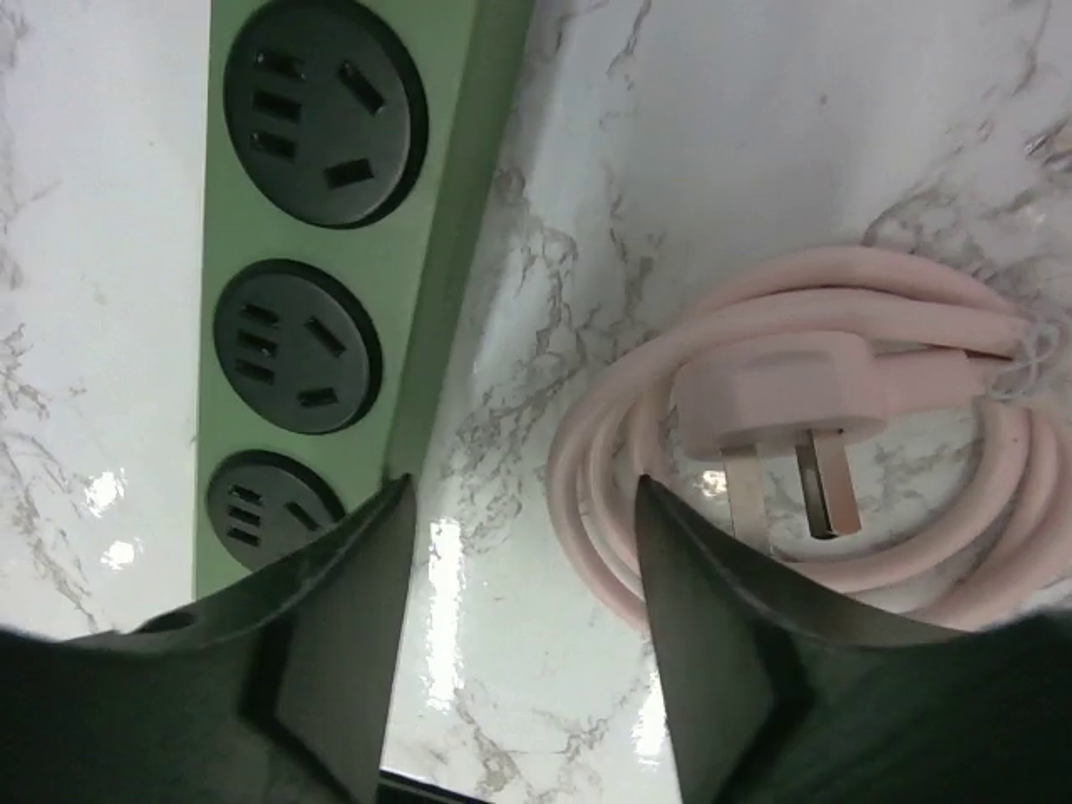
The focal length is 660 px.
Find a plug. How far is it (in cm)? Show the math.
Pixel: (806, 394)
Opposite edges: (820, 333), (850, 533)
Size in pixels = √((850 - 820)² + (533 - 333)²) = 202 px
Real size ≈ 3.7 cm
Distance = focal length · real size / size in pixels = 660 · 3.7 / 202 = 12.1 cm
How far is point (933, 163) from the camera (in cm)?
11.7
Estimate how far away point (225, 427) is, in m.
0.143
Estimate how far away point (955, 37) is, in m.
0.108
